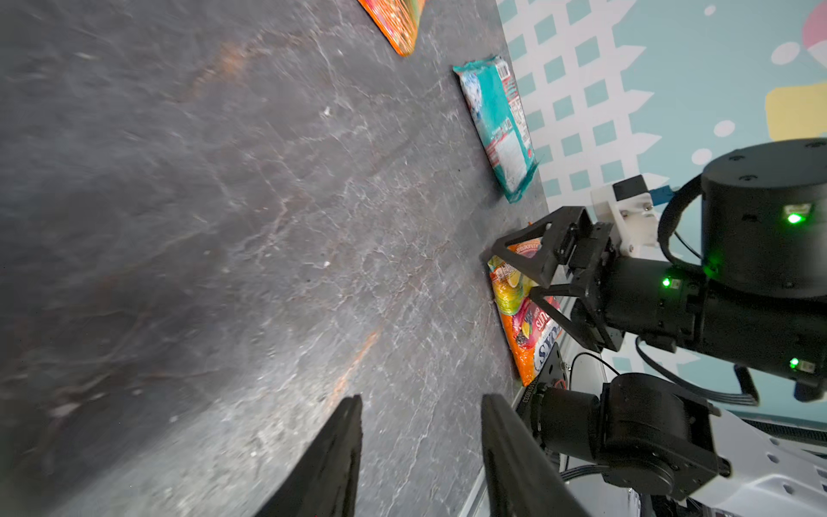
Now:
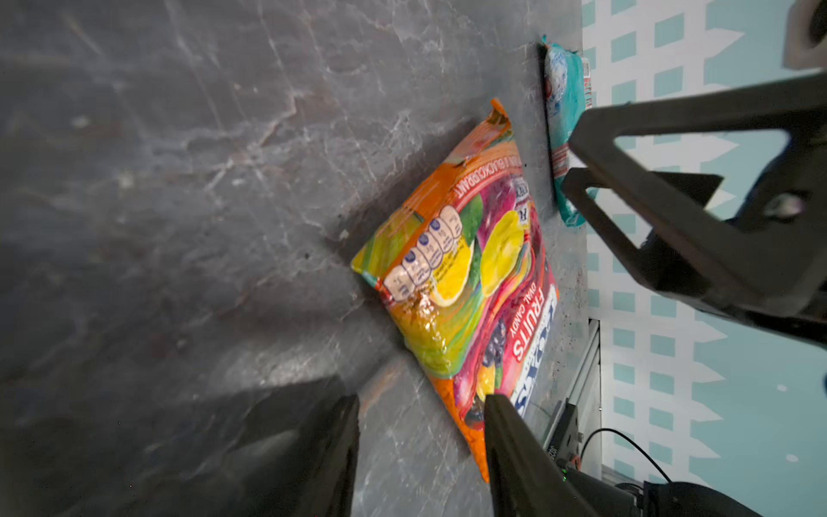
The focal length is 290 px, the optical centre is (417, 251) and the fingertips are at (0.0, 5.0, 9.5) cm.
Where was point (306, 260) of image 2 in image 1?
[309, 282]
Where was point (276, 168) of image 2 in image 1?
[283, 242]
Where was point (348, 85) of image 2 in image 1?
[311, 182]
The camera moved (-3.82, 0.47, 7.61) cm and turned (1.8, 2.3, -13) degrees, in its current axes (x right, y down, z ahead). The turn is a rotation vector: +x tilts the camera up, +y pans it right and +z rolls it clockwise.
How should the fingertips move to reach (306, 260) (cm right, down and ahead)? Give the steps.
Match in image 1: (309, 282)
Lens distortion: small
Without the rotation = (309, 282) rotated by (-1.8, -2.3, 13) degrees = (290, 265)
Shift in x = 290 - 306 = -16 px
Pixels from centre = 290 - 417 = -127 px
Depth = (focal length * move right - pixels from centre * move ahead) / shift = (290 * (-3.82) - (-127) * 7.61) / (-16) = (-1107.8 - (-966.47)) / (-16) = -141.33 / (-16) = 8.8 cm
Right of the camera = (x - centre x) * depth / focal length = (306 - 417) * 8.8 / 290 = -3.4 cm
Down from the camera = (y - centre y) * depth / focal length = (260 - 251) * 8.8 / 290 = 0.3 cm
Offset = (right, down, depth) - fingertips = (-3.4, 0.3, 8.8) - (0.0, 5.0, 9.5) = (-3.4, -4.7, -0.7) cm
Between the fingers? no
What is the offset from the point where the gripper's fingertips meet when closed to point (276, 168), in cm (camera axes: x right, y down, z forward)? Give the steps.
Match in image 1: (283, 242)
Lens distortion: small
Without the rotation = (283, 242) rotated by (-1.8, -2.3, 13) degrees = (274, 219)
Shift in y = 219 - 168 = 51 px
Pixels from centre = 219 - 251 = -32 px
Depth = (focal length * move down - pixels from centre * move ahead) / shift = (290 * 0.47 - (-32) * 7.61) / 51 = (136.3 - (-243.52)) / 51 = 379.82 / 51 = 7.4 cm
Right of the camera = (x - centre x) * depth / focal length = (276 - 417) * 7.4 / 290 = -3.6 cm
Down from the camera = (y - centre y) * depth / focal length = (168 - 251) * 7.4 / 290 = -2.1 cm
Offset = (right, down, depth) - fingertips = (-3.6, -2.1, 7.4) - (0.0, 5.0, 9.5) = (-3.6, -7.1, -2.1) cm
Between the fingers? no
